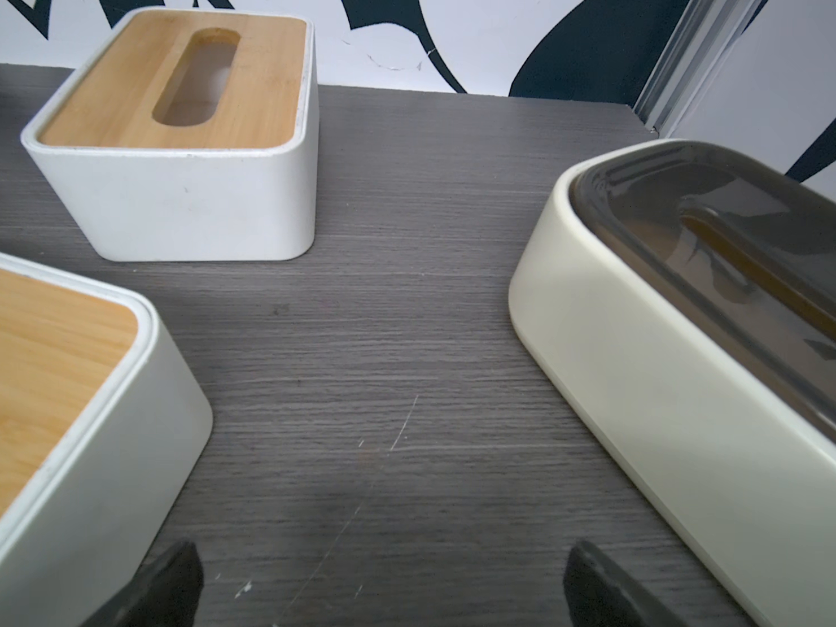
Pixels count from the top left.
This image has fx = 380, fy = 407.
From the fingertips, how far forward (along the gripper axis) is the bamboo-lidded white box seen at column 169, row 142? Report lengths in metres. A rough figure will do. 0.13 m or so.
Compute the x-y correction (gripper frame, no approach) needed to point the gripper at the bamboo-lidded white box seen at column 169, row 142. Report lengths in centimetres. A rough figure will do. Move 10 cm left and 9 cm up.
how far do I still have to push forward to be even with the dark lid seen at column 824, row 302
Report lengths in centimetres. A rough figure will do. It's 6 cm.
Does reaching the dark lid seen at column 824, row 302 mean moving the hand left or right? Right!
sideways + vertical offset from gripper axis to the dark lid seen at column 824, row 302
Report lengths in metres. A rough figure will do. Shift 0.15 m right and 0.04 m up.
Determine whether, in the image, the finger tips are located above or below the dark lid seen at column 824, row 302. The finger tips appear below the dark lid seen at column 824, row 302 in the image.
